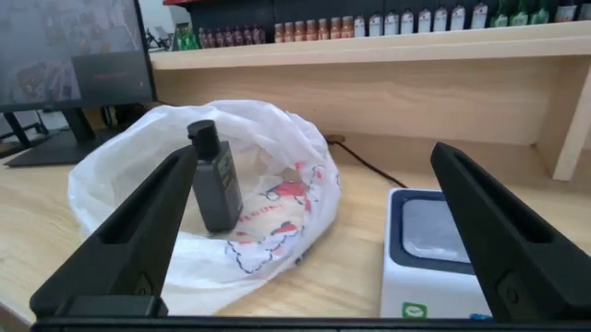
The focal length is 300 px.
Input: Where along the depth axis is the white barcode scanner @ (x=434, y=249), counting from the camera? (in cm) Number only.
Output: 24.2
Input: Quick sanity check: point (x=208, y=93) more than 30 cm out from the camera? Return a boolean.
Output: True
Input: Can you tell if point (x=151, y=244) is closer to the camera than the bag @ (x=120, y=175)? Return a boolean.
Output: True
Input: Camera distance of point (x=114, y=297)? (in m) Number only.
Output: 0.062
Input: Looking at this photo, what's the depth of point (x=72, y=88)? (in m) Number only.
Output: 0.641
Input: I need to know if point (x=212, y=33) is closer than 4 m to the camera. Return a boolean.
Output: True
